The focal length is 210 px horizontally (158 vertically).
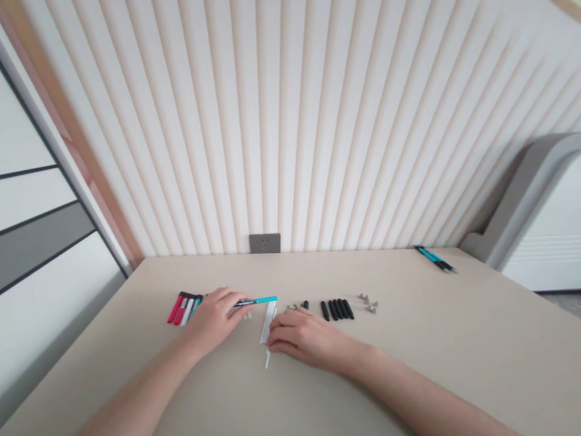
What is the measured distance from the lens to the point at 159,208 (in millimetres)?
489

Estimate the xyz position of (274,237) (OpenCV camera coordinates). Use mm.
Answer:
(-47, 72, 601)

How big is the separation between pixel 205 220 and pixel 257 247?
182 mm

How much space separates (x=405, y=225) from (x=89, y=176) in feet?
2.687

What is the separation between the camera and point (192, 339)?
31.2cm

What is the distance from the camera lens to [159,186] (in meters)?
0.452

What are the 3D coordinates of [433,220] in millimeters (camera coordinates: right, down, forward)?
(399, 7, 665)

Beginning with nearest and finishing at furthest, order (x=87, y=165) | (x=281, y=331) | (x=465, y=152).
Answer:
1. (x=281, y=331)
2. (x=87, y=165)
3. (x=465, y=152)

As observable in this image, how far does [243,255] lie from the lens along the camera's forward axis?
0.626 meters

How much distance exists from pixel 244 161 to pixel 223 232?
26.3cm

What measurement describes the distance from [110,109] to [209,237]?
1.399 ft

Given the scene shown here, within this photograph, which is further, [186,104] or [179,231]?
[179,231]

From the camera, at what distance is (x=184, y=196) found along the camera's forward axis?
48.1 centimetres

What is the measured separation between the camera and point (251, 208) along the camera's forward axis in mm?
537

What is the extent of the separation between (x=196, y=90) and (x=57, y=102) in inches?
9.98

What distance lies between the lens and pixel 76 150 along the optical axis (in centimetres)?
36.9

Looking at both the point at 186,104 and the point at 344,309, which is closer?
the point at 186,104

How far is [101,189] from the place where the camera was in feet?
1.422

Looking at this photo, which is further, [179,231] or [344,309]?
[179,231]

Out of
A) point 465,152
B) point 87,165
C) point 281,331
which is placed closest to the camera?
point 281,331

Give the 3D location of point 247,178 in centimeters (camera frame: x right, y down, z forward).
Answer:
(-10.0, -12.2, 47.9)

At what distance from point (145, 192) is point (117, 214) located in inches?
4.72

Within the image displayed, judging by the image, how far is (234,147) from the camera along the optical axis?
1.403ft
